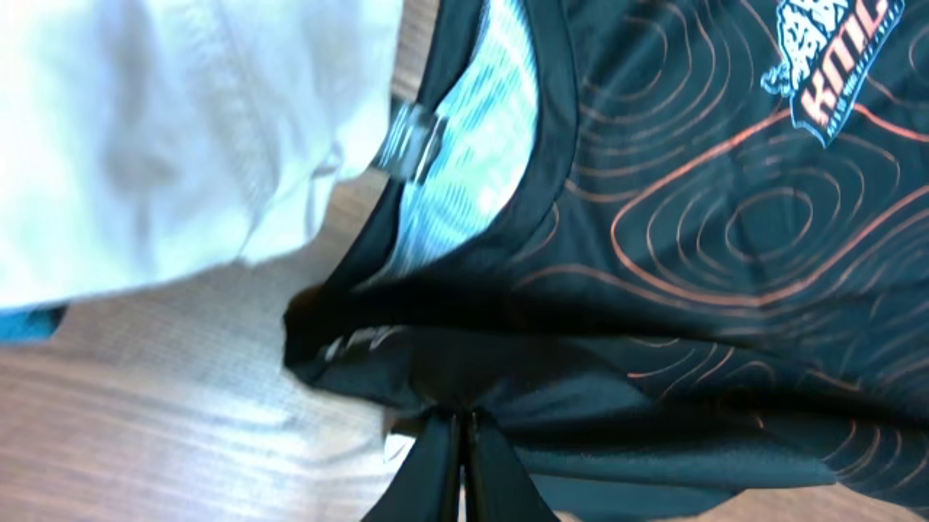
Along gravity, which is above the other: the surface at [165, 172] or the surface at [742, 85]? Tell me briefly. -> The surface at [165, 172] is higher.
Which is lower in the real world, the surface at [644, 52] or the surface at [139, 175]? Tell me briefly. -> It's the surface at [644, 52].
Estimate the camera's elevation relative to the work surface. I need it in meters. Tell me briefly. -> It's 0.204 metres up.
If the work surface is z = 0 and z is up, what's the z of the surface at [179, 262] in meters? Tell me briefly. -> Its height is 0.070 metres.
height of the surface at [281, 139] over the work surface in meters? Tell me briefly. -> Its height is 0.065 metres.
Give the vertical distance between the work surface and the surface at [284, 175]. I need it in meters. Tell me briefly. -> It's 0.062 metres up.
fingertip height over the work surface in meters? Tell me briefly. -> The tips are 0.121 metres up.
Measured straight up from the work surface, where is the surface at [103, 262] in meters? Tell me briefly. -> Its height is 0.077 metres.
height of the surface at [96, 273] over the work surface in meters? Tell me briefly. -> Its height is 0.077 metres.
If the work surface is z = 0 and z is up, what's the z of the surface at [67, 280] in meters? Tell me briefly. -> It's 0.078 metres up.
